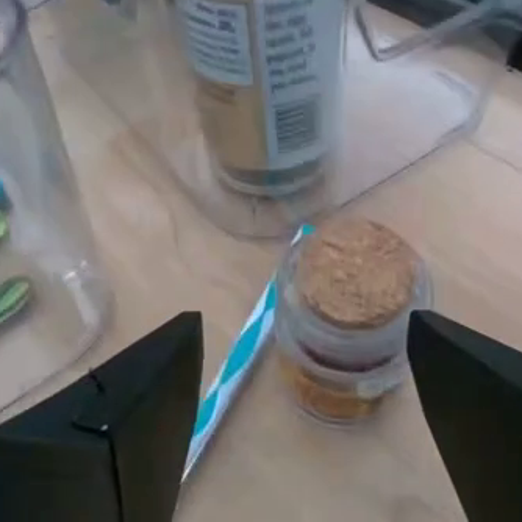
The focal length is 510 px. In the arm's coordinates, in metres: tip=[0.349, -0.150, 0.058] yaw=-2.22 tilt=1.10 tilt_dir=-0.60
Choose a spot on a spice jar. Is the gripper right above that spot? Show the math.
Spice jar: at (352, 278)
Spot straight below the gripper: (310, 434)
Offset right in the image ~ 0.012 m
Offset up in the image ~ 0.018 m
Image right, in the arm's axes = (cos(yaw), sin(yaw)) = (cos(-2.22), sin(-2.22)) = (-0.605, -0.797)
Image up, in the arm's axes = (-sin(yaw), cos(yaw)) = (0.797, -0.605)
Move = offset right * image right + offset up * image up = 0.012 * (-0.605, -0.797) + 0.018 * (0.797, -0.605) = (0.007, -0.020) m
Target = tip + move = (0.349, -0.150) + (0.007, -0.020) = (0.356, -0.170) m
Length of the move = sqrt(0.007**2 + (-0.020)**2) = 0.021 m
Lined up (within 0.02 m)? 0.021 >= 0.02, so no
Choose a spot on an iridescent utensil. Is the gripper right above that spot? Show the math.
Iridescent utensil: at (0, 303)
Spot straight below the gripper: (310, 434)
Offset right in the image ~ -0.113 m
Offset up in the image ~ 0.052 m
Image right, in the arm's axes = (cos(yaw), sin(yaw)) = (cos(-2.22), sin(-2.22)) = (-0.605, -0.797)
Image up, in the arm's axes = (-sin(yaw), cos(yaw)) = (0.797, -0.605)
Move = offset right * image right + offset up * image up = -0.113 * (-0.605, -0.797) + 0.052 * (0.797, -0.605) = (0.110, 0.059) m
Target = tip + move = (0.349, -0.150) + (0.110, 0.059) = (0.459, -0.091) m
Length of the move = sqrt(0.110**2 + 0.059**2) = 0.125 m
Lined up (within 0.02 m)? 0.125 >= 0.02, so no
